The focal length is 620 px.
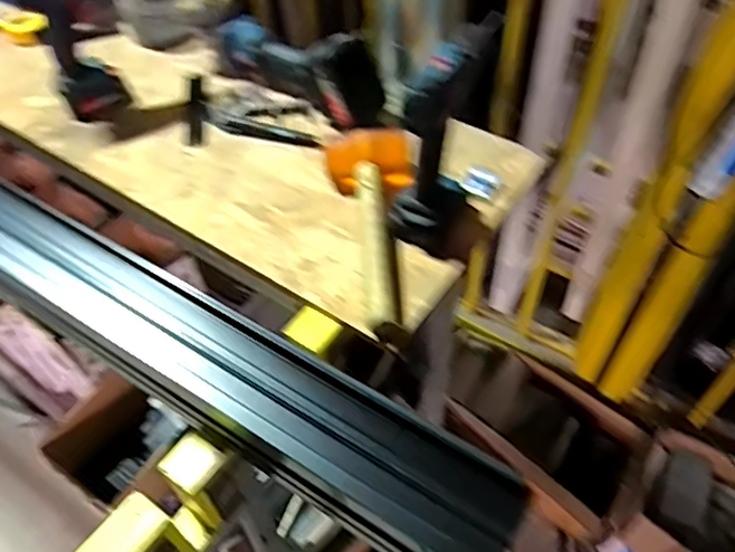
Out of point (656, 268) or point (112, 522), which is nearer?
point (112, 522)

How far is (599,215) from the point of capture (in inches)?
53.42

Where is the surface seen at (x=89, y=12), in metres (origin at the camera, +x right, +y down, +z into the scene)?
(-0.478, -0.453, 1.073)

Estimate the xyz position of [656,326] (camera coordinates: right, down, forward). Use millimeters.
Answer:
(554, 98, 1197)

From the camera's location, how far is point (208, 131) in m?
0.89

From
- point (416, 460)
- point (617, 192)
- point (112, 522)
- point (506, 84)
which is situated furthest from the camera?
point (617, 192)

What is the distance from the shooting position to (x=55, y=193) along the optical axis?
4.901 ft

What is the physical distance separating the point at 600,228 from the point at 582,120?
241mm

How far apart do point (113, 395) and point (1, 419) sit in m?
0.61

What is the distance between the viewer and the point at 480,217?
769 mm

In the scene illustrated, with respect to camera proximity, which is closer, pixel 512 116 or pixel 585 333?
pixel 512 116

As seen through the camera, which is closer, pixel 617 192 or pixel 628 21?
pixel 628 21

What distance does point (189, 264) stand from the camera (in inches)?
52.16

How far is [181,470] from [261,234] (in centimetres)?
30.0

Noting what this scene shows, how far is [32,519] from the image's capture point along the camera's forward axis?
1370 mm

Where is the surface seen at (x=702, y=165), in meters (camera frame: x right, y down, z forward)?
(0.478, -0.157, 0.891)

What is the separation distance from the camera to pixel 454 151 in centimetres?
79.7

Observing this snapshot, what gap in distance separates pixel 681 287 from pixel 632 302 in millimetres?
126

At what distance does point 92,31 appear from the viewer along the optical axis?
3.429ft

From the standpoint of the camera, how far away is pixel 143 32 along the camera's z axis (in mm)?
1064

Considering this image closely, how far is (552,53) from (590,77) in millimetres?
227

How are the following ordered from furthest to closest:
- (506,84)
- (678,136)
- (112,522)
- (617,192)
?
(617,192), (506,84), (678,136), (112,522)

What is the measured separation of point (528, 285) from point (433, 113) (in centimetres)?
93.7
